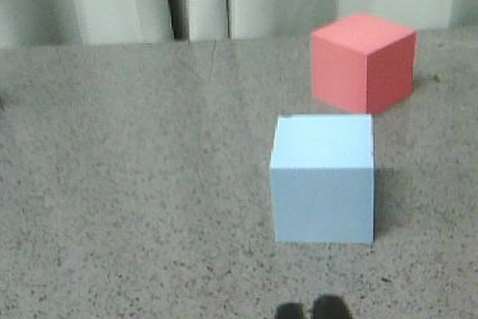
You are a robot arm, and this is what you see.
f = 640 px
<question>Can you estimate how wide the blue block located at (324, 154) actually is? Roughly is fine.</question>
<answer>about 0.06 m</answer>
